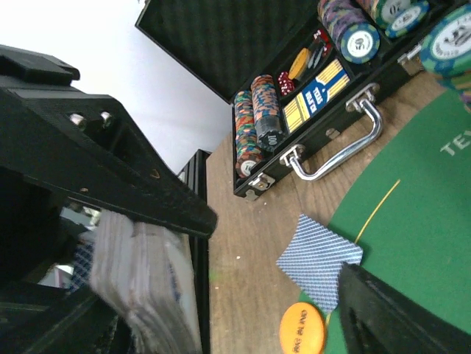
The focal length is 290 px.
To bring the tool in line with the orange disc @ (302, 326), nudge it right.
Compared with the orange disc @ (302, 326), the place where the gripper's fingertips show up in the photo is higher.
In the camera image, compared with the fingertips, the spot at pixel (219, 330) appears lower.
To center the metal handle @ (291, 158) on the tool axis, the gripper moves 0.06 m right and 0.05 m down.
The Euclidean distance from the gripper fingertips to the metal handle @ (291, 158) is 0.25 m.
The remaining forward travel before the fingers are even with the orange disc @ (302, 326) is 0.10 m.
